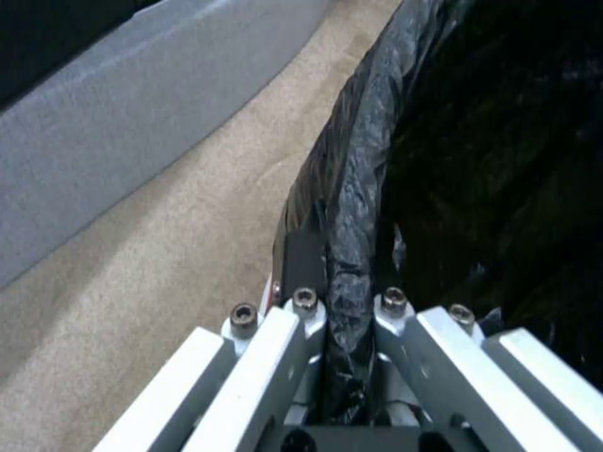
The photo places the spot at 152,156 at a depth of 49 cm.
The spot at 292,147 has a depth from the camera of 58 cm.
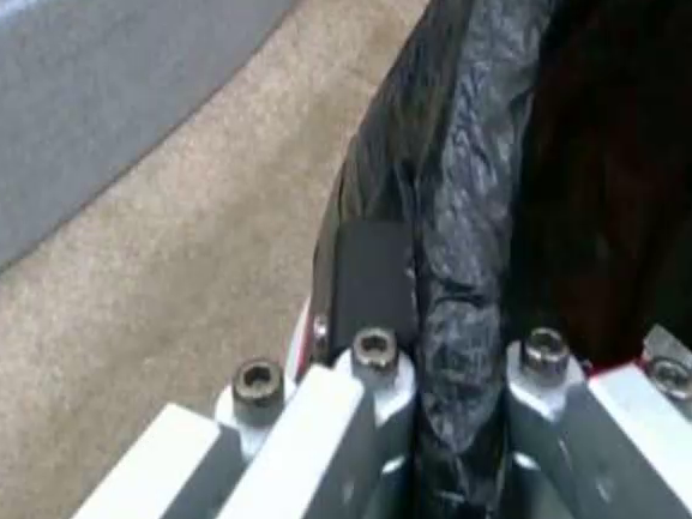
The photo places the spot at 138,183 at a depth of 54 cm.
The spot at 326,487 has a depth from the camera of 8 cm.
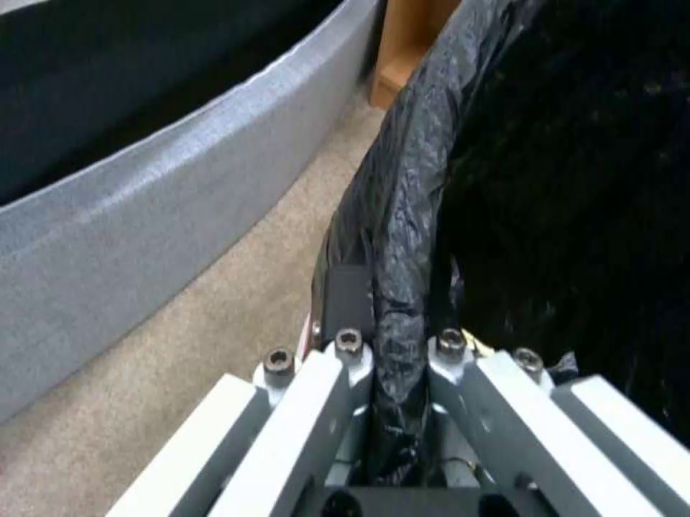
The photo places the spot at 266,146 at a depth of 53 cm.
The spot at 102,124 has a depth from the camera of 36 cm.
